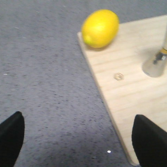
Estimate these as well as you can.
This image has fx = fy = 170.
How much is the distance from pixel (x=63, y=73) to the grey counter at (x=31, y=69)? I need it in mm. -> 64 millimeters
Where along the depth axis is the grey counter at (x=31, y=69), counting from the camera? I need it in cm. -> 33.3 centimeters
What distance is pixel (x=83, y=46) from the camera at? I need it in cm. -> 34.9 centimeters
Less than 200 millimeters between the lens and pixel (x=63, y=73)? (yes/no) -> no
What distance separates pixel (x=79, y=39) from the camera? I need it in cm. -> 35.9 centimeters
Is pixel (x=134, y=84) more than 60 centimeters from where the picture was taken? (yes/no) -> no
